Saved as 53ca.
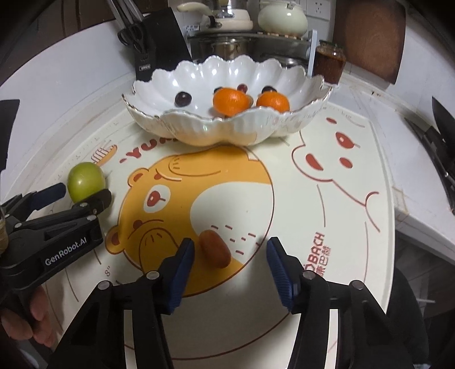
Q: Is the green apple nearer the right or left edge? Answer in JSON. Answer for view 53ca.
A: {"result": "left"}
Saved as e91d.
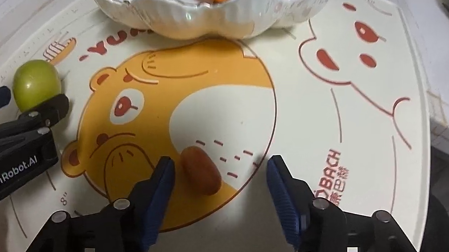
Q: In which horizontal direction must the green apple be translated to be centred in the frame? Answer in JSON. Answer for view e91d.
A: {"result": "right"}
